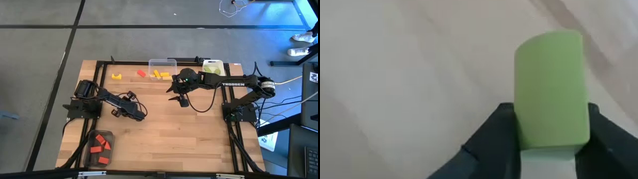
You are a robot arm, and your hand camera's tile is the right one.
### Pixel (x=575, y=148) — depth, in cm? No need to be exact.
approximately 8 centimetres

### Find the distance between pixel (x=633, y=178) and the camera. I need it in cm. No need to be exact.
approximately 6 centimetres

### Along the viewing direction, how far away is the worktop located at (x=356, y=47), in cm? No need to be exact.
approximately 14 centimetres

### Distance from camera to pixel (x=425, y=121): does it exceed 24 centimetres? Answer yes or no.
no

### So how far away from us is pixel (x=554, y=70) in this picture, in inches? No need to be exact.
approximately 4 inches

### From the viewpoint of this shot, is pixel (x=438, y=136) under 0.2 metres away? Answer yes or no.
yes

